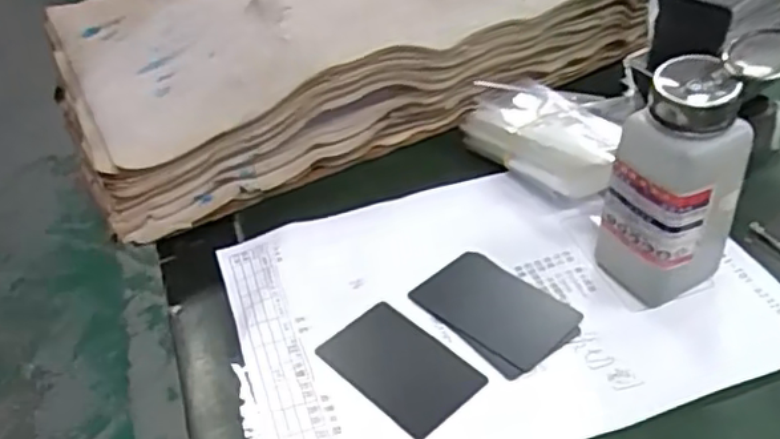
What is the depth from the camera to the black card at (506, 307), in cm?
43.4
